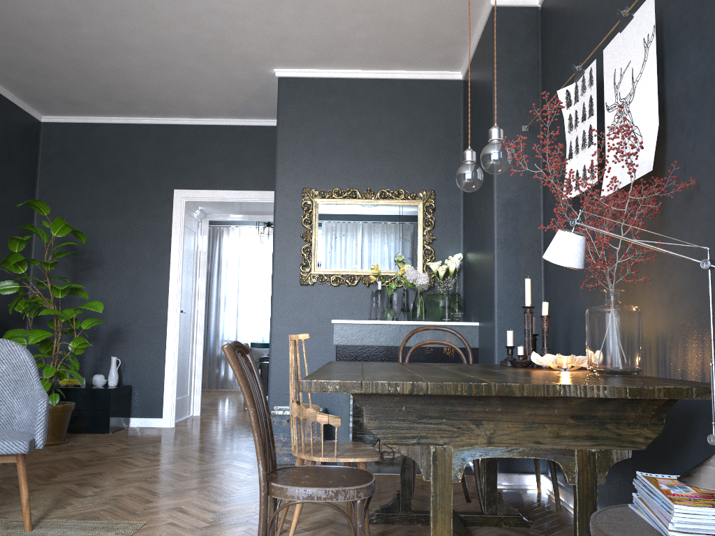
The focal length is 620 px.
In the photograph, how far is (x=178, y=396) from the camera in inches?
246

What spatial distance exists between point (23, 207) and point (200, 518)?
13.9ft

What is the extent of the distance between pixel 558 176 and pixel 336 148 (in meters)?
3.04

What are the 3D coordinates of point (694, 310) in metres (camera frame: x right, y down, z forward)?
(1.11, 0.11, 2.05)

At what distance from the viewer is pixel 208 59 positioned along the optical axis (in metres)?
4.84

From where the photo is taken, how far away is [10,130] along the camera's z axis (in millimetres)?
5606

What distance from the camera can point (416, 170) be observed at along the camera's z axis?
492 cm

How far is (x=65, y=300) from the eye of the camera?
235 inches

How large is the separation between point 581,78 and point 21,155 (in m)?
5.12

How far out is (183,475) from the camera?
3.75 meters

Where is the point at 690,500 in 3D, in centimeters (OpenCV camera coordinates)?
(64, 43, 120)

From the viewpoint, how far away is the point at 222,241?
1067 cm

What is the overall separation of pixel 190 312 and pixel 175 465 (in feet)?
9.18

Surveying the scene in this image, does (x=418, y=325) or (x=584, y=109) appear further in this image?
(x=418, y=325)

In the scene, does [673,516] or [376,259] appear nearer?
[673,516]

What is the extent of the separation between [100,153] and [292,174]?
238cm

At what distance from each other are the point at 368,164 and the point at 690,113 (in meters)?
3.04

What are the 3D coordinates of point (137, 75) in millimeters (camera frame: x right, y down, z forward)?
(-1834, -1683, 5153)

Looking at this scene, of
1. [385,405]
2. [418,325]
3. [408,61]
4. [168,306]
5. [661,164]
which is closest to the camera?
[385,405]

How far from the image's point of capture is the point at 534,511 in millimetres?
3081

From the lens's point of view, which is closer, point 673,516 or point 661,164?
point 673,516

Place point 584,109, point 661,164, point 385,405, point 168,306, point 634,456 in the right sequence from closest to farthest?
point 385,405
point 661,164
point 634,456
point 584,109
point 168,306

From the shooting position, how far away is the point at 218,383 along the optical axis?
10.4 m
